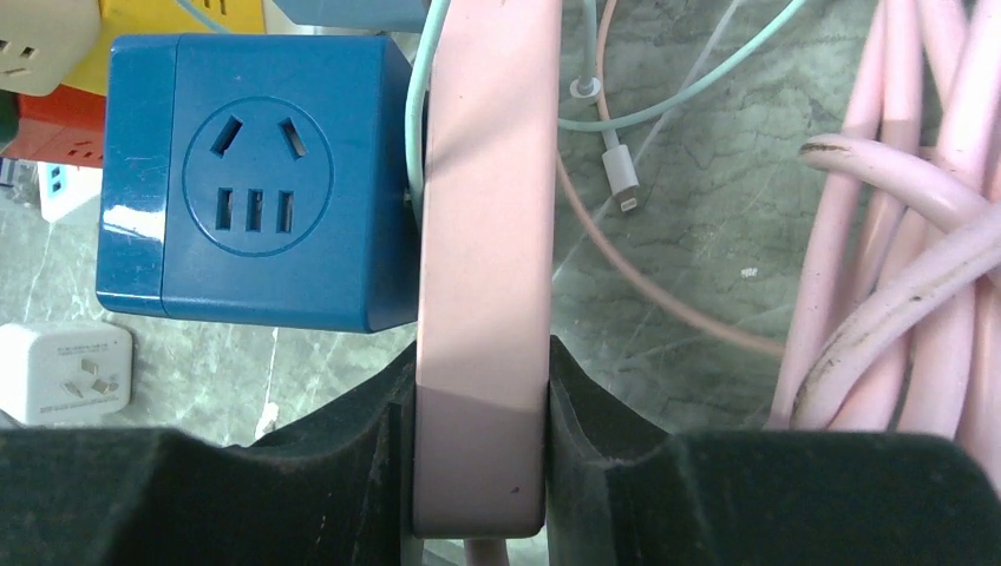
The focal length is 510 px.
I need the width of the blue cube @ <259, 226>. roughly 6.3 centimeters
